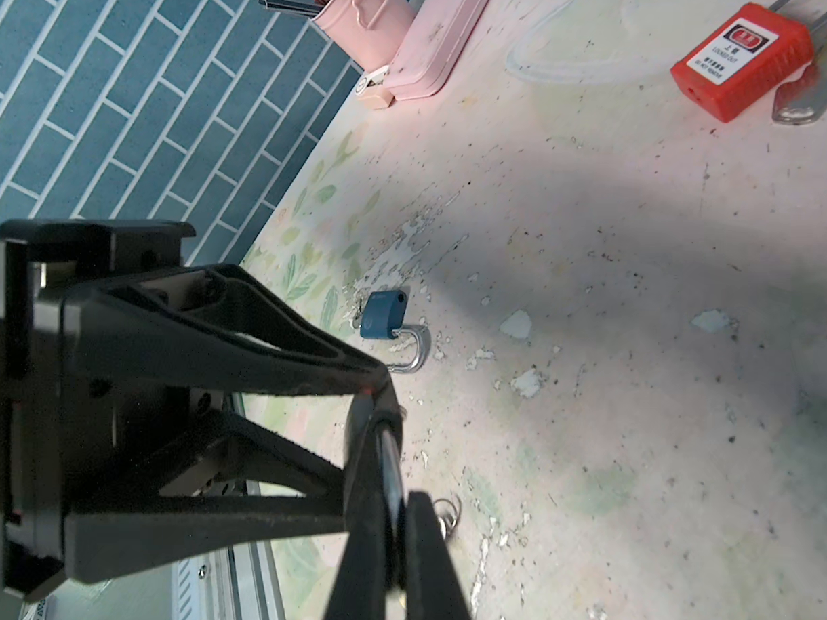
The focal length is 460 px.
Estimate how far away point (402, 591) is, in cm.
8.1
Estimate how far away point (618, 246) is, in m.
0.256
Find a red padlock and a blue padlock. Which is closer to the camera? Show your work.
Red padlock: pixel (760, 45), depth ≈ 22.5 cm
Blue padlock: pixel (386, 305), depth ≈ 36.0 cm
Comparison: 22.5 < 36.0
Answer: red padlock
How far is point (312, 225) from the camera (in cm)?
56.6
